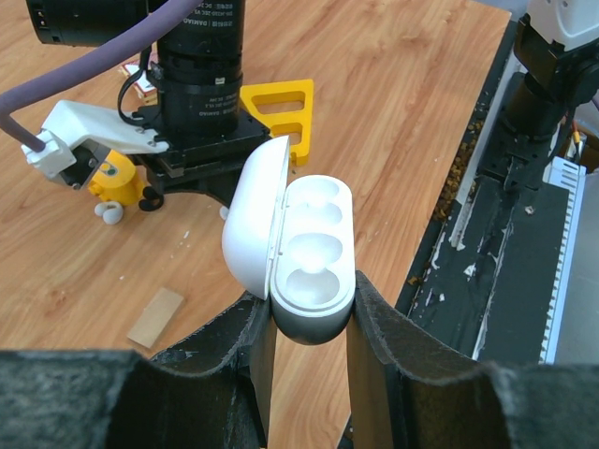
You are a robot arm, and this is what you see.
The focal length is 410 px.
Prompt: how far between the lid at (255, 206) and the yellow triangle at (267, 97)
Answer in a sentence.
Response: As the crow flies, the lid at (255, 206) to the yellow triangle at (267, 97) is 415 mm.

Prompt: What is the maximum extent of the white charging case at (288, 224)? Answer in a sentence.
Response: Tip to tip, the white charging case at (288, 224) measures about 63 mm.

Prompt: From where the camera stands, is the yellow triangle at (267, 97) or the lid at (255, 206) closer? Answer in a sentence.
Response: Of the lid at (255, 206) and the yellow triangle at (267, 97), the one nearer the lens is the lid.

